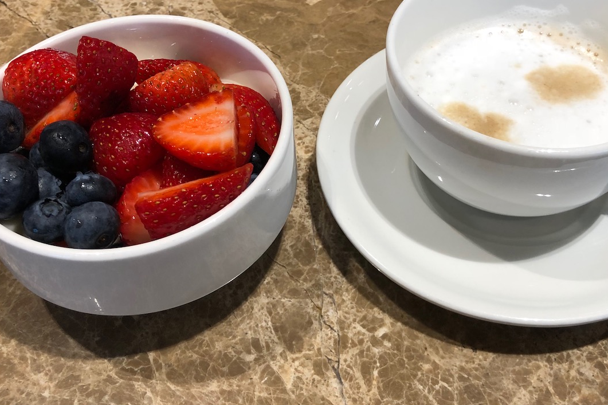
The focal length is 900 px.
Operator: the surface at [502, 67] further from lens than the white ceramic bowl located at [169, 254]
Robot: yes
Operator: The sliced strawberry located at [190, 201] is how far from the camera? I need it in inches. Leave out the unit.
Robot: 11.7
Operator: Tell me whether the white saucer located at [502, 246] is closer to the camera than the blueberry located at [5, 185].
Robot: no
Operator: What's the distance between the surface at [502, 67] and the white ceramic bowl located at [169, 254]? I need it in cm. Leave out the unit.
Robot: 16.1
